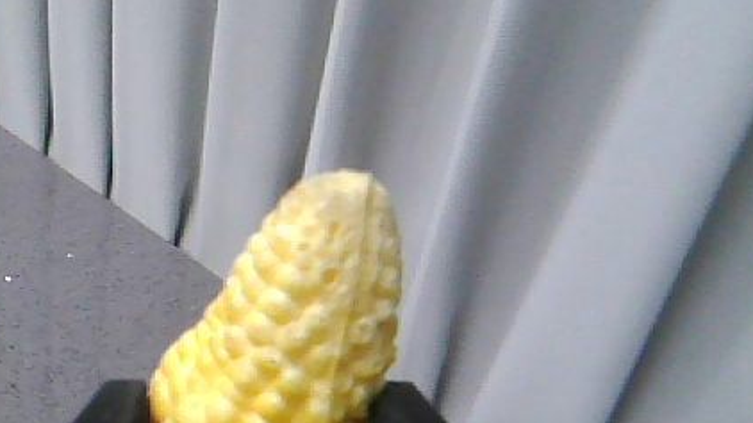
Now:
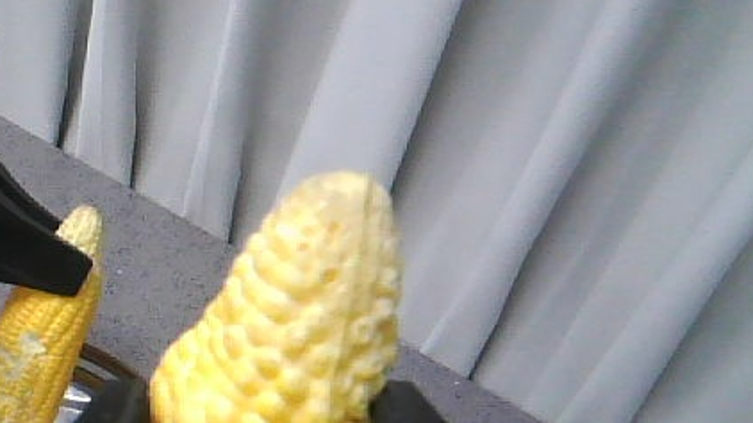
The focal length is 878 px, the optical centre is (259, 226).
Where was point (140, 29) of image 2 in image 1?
hidden
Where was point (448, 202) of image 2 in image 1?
[698, 408]
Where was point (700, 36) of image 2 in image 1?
out of view
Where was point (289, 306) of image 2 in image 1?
moved
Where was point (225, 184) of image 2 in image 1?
[430, 359]
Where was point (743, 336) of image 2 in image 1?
out of view
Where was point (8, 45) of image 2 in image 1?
[219, 200]
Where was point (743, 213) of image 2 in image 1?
out of view
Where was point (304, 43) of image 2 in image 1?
[526, 215]
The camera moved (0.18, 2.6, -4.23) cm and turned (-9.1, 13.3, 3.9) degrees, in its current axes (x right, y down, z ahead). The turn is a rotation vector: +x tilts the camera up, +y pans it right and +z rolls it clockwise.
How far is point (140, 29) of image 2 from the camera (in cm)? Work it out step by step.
Same point in image 1: hidden, so can't triangulate
Depth ≈ 78.1 cm
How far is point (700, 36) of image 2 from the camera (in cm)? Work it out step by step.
Same point in image 1: out of view, so can't triangulate
Depth ≈ 55.4 cm
